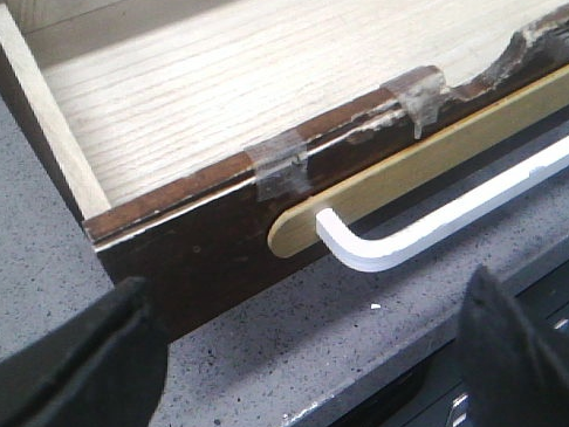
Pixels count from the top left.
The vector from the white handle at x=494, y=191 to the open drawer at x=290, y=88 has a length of 5.3 in.
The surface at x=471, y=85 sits 8.7 in from the camera.
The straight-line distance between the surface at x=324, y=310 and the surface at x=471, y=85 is 7.2 in.
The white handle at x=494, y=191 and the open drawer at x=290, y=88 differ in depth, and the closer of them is the white handle.
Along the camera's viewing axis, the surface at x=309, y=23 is 13.6 in out.
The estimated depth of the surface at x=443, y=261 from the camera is 14.6 in.
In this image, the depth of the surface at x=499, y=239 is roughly 14.8 in.
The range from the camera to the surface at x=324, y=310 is 14.1 in.
